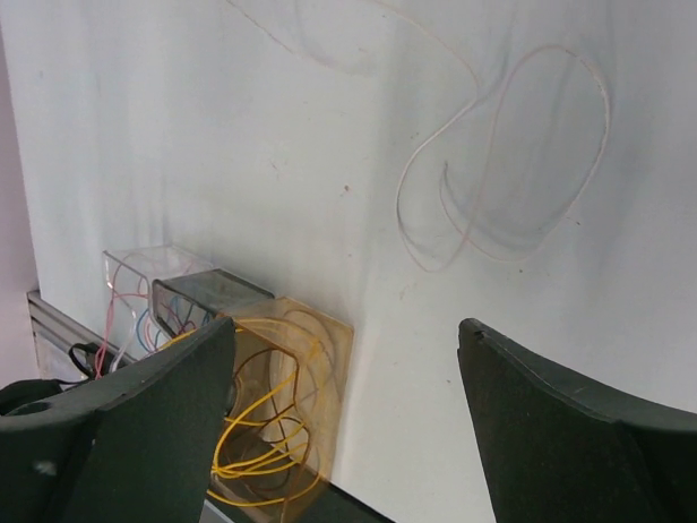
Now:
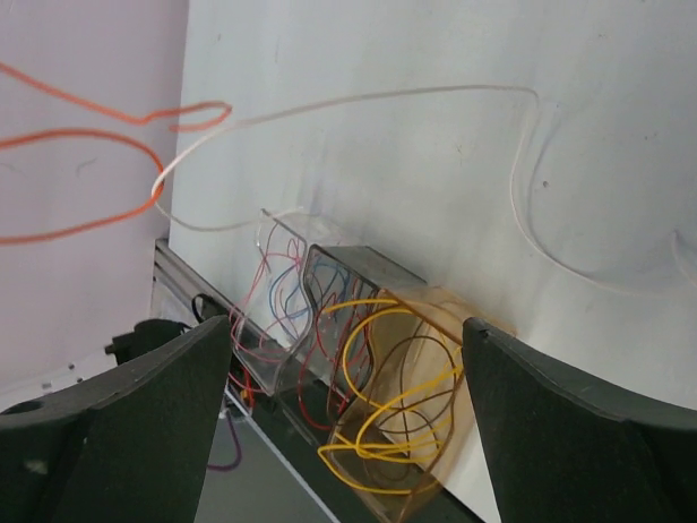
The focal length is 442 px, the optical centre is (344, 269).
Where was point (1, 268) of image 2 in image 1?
out of view
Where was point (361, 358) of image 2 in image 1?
hidden
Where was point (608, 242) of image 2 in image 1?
[404, 234]
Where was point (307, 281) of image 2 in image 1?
[159, 315]
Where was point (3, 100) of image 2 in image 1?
out of view
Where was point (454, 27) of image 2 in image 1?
[246, 50]
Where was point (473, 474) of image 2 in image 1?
[349, 464]
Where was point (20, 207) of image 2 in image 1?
out of view
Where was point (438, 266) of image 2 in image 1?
[280, 278]
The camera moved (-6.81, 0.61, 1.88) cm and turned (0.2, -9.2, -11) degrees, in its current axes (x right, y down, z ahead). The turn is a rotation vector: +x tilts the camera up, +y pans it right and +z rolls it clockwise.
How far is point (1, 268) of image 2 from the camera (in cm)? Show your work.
Match in image 1: out of view, so can't triangulate
Depth ≈ 65.0 cm
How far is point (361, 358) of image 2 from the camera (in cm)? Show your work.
Match in image 1: hidden, so can't triangulate
Depth ≈ 34.9 cm
